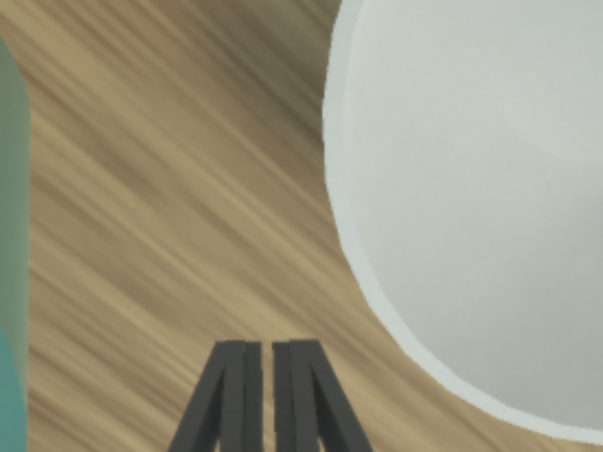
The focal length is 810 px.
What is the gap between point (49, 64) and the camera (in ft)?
0.50

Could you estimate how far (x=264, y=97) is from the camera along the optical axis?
16.3 cm

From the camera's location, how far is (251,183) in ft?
0.56

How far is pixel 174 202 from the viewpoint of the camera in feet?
0.56

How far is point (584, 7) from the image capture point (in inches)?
6.36
